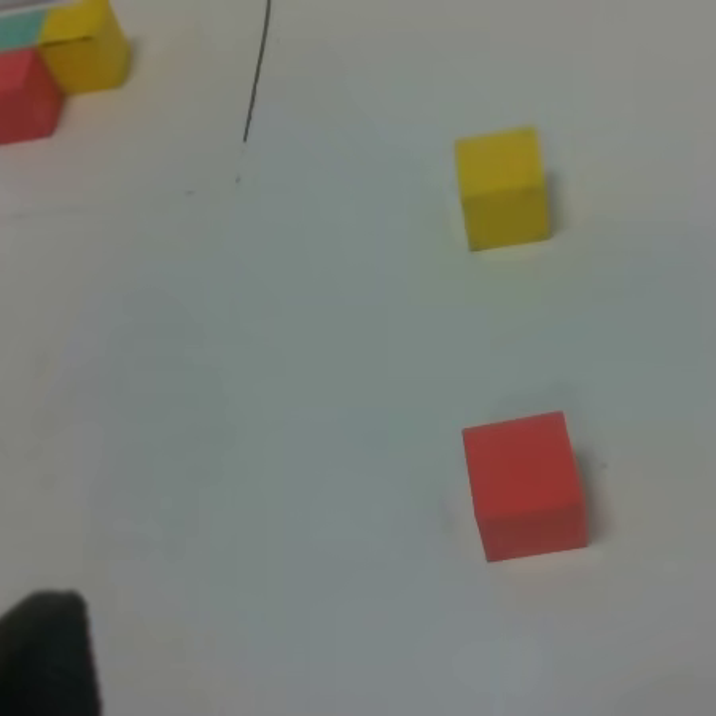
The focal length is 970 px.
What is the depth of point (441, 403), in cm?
43.6
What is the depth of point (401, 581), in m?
0.386
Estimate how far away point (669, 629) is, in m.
0.360
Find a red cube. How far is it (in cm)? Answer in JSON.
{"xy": [522, 486], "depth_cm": 36.5}
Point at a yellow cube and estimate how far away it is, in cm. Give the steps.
Position in the image: (501, 188)
Edge pixels: (494, 134), (511, 246)
Size in pixels = √((511 − 494)² + (246 − 134)²) = 113 px
Real size ≈ 5.5 cm
Distance from the camera = focal length × real size ÷ size in pixels = 970 × 5.5 ÷ 113 = 47.2 cm
